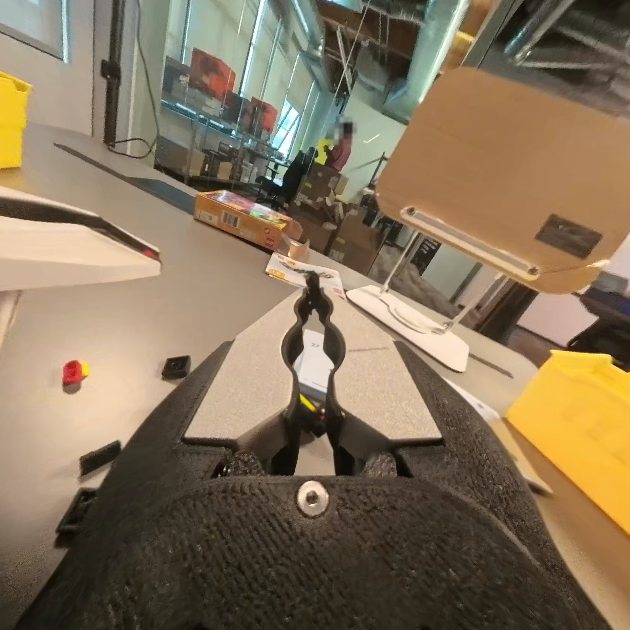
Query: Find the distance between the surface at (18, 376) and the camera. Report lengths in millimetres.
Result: approximately 149 millimetres
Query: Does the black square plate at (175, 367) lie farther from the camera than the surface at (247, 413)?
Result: yes
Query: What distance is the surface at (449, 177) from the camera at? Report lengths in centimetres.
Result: approximately 40.6 centimetres
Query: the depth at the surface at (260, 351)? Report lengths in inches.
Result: approximately 3.6 inches
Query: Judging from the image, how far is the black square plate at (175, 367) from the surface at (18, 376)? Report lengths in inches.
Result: approximately 3.1 inches
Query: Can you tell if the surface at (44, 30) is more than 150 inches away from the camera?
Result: no
